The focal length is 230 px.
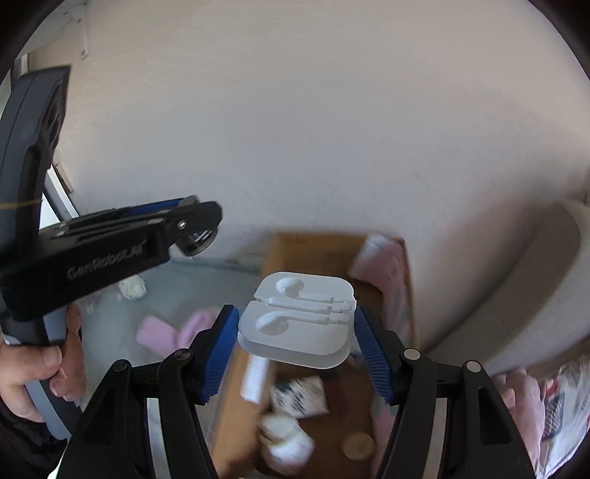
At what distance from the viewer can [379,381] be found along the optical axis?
0.071 meters

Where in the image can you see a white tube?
(254, 380)

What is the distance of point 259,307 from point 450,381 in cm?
10.0

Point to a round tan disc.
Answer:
(357, 446)

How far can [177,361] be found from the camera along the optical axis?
0.068 meters

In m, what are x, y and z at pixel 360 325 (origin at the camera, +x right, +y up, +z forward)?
(0.033, -0.039, 0.103)

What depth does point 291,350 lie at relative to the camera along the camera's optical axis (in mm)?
100

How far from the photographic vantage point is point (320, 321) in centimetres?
11.3

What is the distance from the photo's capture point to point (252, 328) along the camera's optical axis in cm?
11.1

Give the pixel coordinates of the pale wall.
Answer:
(331, 129)

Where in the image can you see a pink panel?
[387, 265]

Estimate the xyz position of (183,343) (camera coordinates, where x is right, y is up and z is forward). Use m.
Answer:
(-0.175, -0.157, 0.309)

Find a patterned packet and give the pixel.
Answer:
[302, 402]

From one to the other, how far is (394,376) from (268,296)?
0.269ft

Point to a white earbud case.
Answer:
(300, 319)

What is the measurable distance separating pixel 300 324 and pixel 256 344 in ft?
0.081

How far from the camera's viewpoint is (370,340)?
8.8cm

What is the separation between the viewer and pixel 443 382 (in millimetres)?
57

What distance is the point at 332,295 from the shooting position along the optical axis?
0.125m

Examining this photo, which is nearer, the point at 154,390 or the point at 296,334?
the point at 154,390

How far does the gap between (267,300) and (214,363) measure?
54 millimetres
